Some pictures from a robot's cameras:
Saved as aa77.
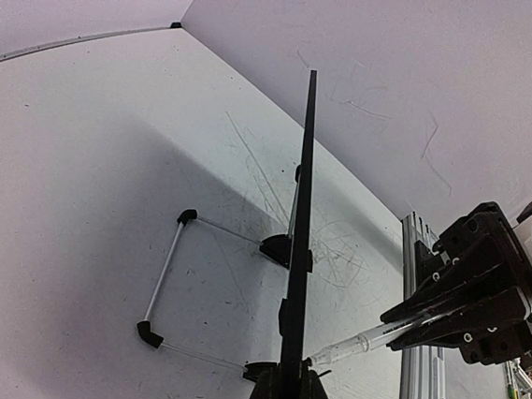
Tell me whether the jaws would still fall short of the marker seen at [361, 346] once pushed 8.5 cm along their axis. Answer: no
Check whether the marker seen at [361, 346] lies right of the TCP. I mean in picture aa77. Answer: yes
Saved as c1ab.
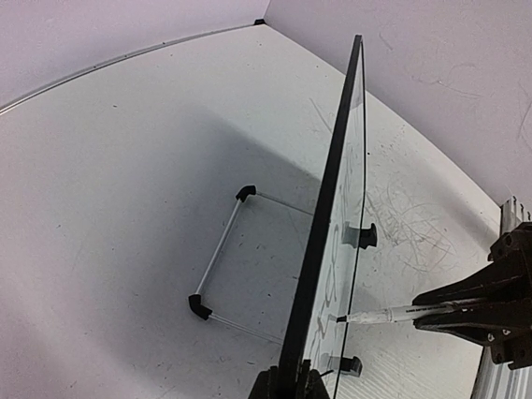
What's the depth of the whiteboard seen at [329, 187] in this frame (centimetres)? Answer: 12.0
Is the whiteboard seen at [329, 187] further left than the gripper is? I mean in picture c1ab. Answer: no
